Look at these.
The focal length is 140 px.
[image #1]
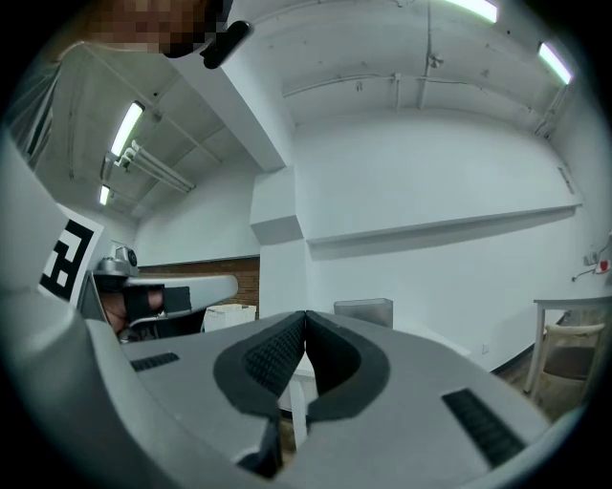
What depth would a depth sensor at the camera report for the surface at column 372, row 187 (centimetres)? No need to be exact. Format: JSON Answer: {"estimate_cm": 103}
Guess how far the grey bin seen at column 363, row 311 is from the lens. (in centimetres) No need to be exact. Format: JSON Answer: {"estimate_cm": 74}
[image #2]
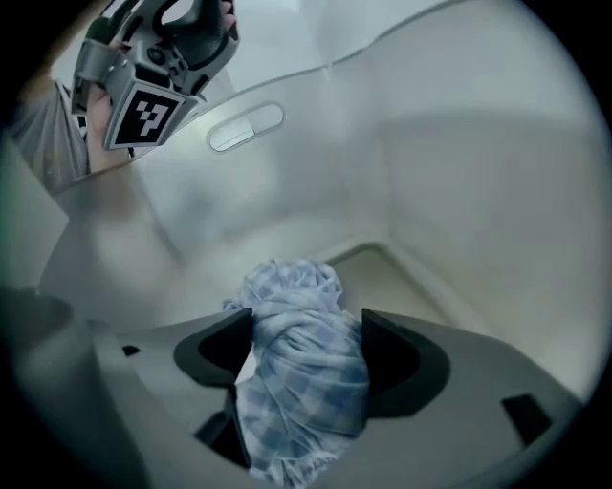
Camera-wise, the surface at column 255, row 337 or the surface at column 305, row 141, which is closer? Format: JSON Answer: {"estimate": "surface at column 255, row 337"}
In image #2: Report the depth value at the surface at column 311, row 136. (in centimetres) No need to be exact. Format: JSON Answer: {"estimate_cm": 27}
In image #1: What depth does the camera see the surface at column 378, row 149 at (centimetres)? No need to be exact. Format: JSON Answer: {"estimate_cm": 111}
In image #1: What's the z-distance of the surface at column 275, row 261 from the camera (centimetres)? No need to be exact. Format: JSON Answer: {"estimate_cm": 108}
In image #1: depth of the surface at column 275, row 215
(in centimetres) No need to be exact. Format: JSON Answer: {"estimate_cm": 102}
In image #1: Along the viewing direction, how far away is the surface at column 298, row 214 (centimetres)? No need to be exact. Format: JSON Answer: {"estimate_cm": 101}
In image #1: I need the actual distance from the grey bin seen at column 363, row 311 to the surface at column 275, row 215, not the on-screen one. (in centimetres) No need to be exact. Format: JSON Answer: {"estimate_cm": 84}
